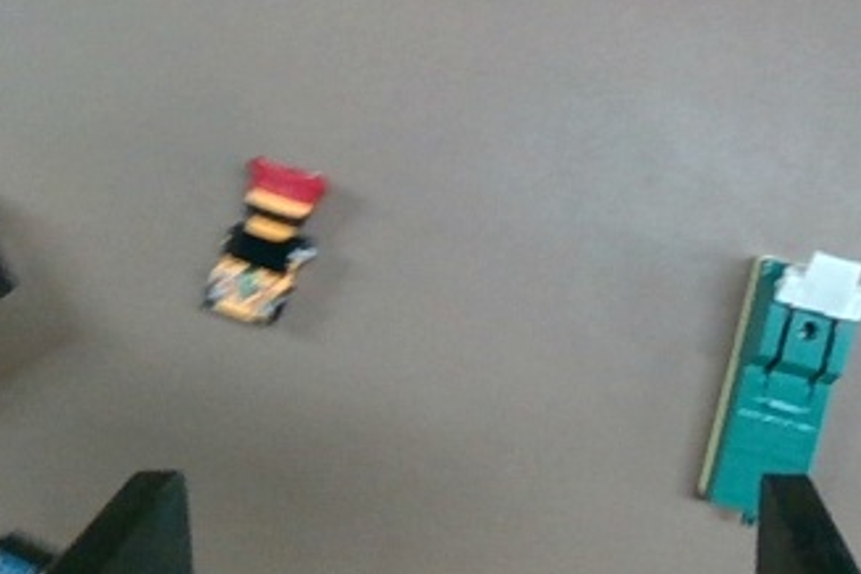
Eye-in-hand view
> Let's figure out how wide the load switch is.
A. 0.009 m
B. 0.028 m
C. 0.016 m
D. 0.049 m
D
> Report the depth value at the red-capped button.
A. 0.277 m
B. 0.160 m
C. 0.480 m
C
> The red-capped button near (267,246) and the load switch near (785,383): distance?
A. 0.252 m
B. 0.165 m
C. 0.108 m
A
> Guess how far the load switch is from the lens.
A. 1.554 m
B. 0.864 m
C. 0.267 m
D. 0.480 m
D
